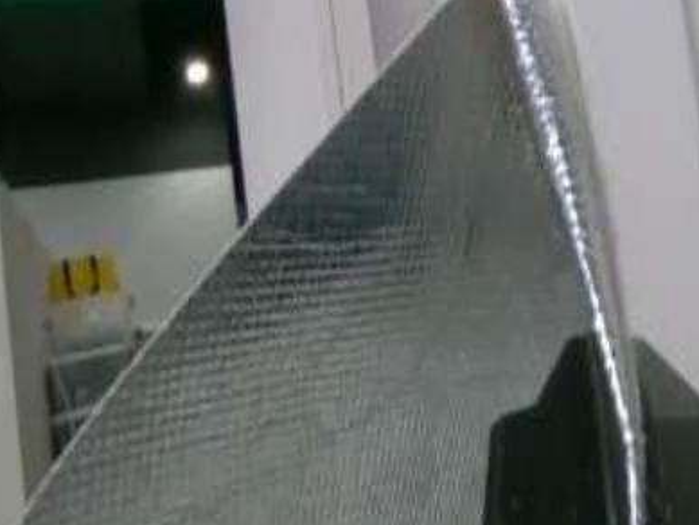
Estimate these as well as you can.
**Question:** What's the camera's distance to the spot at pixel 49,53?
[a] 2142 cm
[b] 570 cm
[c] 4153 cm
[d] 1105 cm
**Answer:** [b]

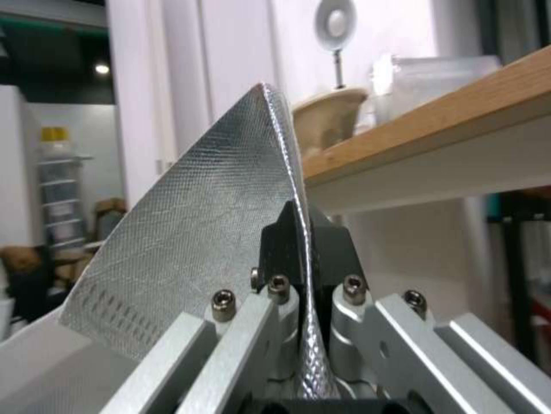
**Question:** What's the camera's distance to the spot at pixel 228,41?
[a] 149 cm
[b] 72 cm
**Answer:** [a]

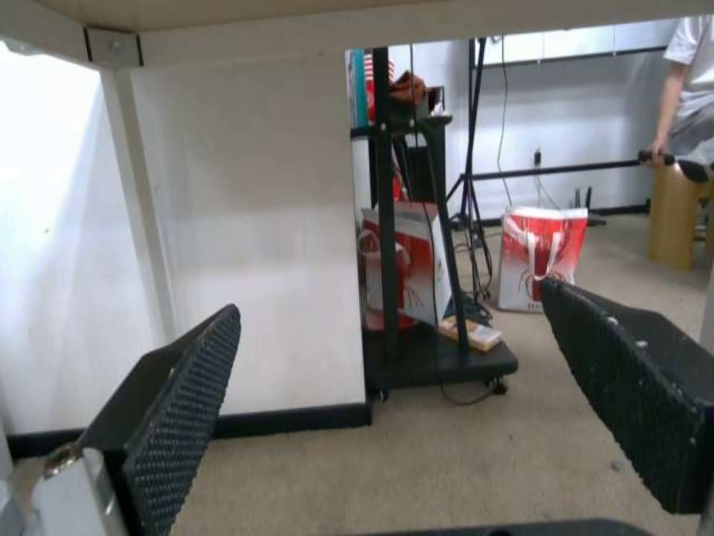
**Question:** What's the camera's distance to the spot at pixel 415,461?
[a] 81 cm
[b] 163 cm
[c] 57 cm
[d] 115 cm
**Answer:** [a]

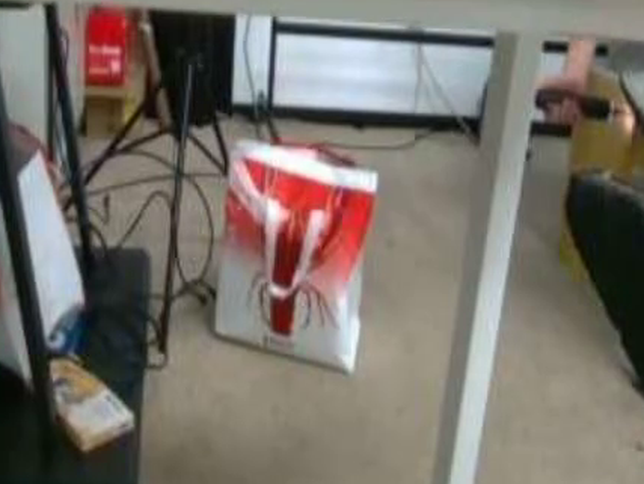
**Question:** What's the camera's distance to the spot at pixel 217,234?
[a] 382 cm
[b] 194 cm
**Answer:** [b]

